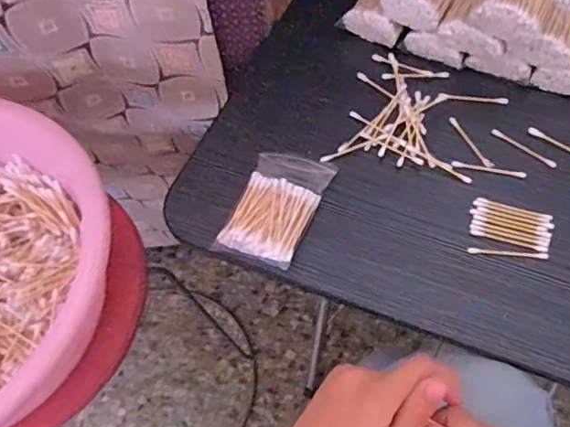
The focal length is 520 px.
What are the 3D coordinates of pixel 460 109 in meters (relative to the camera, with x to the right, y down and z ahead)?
(0.175, -0.102, 0.504)

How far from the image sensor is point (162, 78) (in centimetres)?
60.9

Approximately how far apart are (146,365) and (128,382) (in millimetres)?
40

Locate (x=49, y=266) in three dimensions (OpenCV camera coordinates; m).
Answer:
(-0.211, 0.052, 0.522)

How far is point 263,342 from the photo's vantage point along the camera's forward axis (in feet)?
3.065

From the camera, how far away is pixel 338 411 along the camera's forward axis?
29.3 cm

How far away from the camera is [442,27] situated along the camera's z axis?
508mm

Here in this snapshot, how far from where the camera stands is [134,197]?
2.809ft

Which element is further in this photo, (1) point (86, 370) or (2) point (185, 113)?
(2) point (185, 113)

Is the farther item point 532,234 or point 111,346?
point 111,346

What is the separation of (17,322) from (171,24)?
0.314 meters

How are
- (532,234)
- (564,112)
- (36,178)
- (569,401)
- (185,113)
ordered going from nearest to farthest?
1. (532,234)
2. (564,112)
3. (36,178)
4. (185,113)
5. (569,401)

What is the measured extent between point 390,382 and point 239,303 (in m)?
0.707

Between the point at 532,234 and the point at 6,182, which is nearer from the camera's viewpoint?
the point at 532,234

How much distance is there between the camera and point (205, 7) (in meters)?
0.545

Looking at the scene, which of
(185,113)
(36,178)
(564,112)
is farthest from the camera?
(185,113)

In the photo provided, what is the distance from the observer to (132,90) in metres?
0.630

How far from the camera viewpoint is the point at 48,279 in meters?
0.517

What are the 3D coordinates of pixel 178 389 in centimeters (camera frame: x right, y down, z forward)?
(-17.7, 30.6, 91.6)

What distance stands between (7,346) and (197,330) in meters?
0.477

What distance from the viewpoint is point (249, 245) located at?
0.454m

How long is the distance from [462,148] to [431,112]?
48 millimetres

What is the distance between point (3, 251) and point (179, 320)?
1.539 feet
